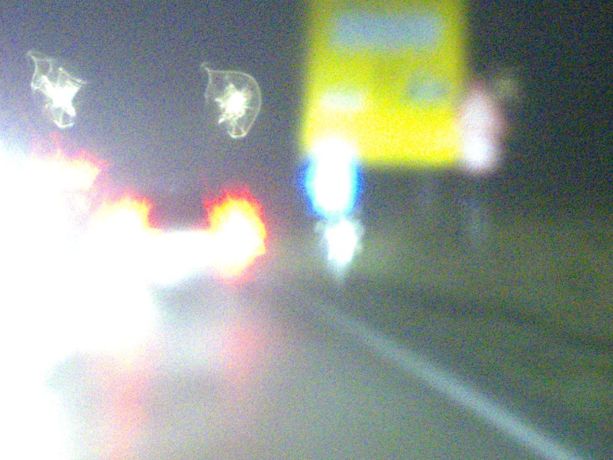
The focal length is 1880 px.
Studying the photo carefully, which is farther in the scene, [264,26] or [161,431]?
[264,26]

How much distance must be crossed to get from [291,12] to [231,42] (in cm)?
145

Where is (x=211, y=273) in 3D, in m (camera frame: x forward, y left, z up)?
(21.28, 1.07, -0.49)

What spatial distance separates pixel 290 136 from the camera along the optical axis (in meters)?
40.7

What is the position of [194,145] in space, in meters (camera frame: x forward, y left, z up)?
(40.69, 2.41, 1.81)

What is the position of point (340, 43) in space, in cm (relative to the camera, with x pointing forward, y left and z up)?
(4064, -73, 400)

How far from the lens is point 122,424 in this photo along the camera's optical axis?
468 inches

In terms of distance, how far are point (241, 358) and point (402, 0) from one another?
27.7 ft

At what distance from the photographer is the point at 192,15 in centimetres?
4049

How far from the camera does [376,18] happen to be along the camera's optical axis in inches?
1603

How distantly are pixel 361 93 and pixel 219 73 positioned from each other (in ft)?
10.2

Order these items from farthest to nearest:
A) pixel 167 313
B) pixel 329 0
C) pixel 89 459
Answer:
pixel 329 0, pixel 167 313, pixel 89 459

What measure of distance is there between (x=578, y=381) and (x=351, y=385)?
25.9m

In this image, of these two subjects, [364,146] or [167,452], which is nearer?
[167,452]

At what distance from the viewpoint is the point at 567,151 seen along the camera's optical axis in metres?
31.8

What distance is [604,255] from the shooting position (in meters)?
27.8

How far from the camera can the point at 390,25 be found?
4076 cm

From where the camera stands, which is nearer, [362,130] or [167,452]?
[167,452]

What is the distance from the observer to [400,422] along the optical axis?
40917mm

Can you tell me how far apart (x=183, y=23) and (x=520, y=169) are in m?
11.3

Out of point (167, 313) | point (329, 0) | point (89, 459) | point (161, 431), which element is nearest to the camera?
point (89, 459)

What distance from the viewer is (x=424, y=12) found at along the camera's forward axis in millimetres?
40866

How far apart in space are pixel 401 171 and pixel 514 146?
9.09m
